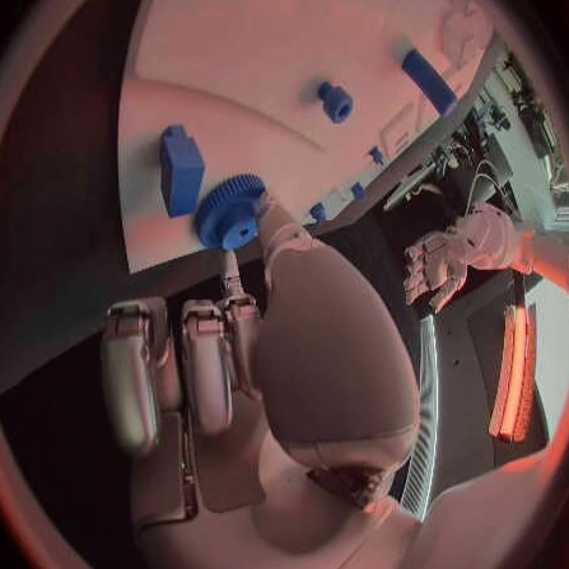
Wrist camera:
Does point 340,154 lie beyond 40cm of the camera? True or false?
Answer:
false
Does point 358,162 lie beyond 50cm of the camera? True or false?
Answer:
false
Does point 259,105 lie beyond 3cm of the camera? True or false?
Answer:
true
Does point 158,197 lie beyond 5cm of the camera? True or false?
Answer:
true
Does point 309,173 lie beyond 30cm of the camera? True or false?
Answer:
false
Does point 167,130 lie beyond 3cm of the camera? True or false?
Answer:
true
